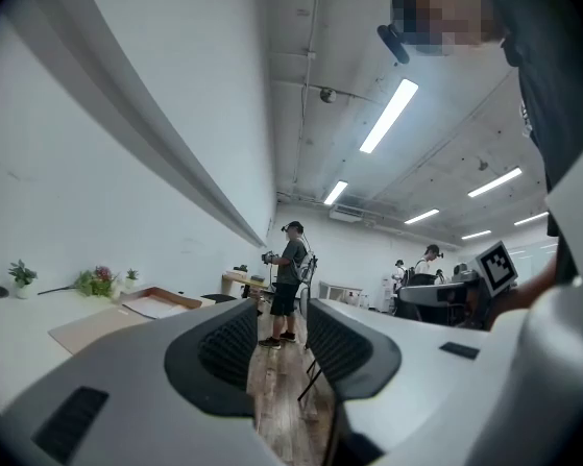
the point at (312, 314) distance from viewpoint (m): 0.11
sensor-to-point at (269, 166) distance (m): 2.71
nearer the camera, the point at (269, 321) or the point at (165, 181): point at (165, 181)
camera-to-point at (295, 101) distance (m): 1.79
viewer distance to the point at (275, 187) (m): 4.13
